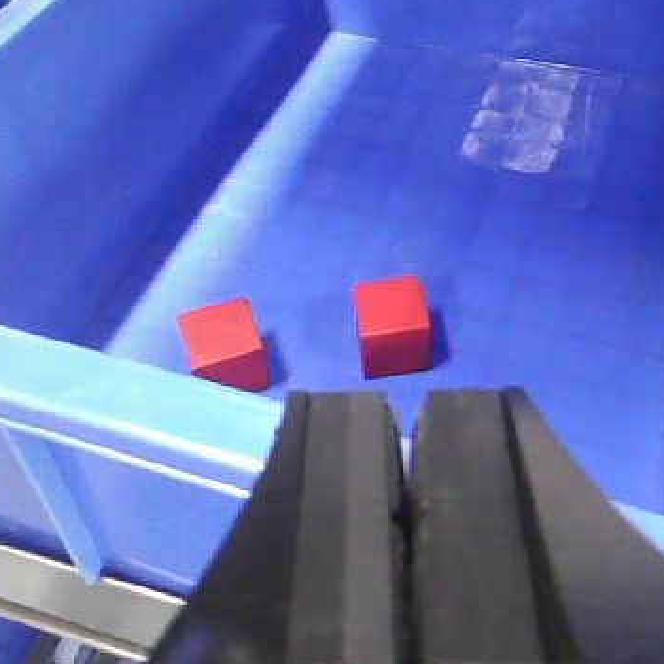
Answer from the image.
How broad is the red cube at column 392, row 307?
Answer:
Around 3.5 cm, I'd say.
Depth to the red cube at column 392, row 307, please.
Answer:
46.6 cm.
